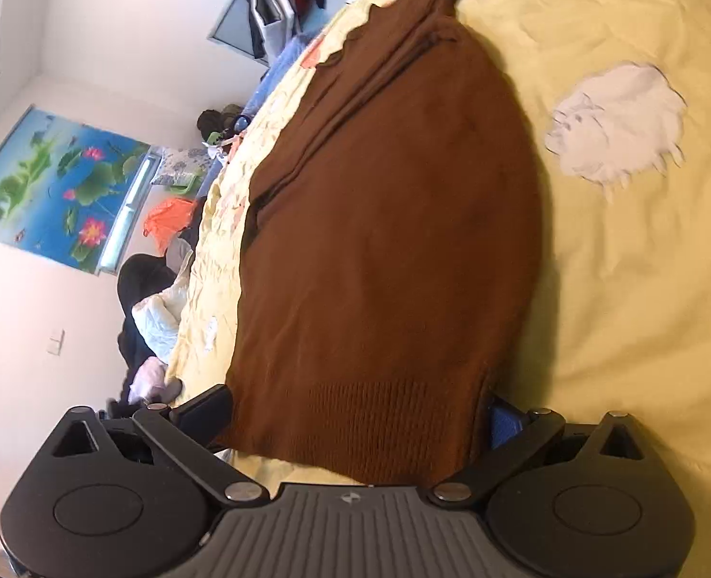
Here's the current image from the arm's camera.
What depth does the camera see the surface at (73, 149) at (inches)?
80.4
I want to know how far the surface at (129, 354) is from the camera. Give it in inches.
47.7
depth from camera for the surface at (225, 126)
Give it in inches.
104.8
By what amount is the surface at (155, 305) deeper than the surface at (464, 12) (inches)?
27.1
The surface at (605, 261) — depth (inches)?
4.3
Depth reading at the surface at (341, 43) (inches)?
19.5
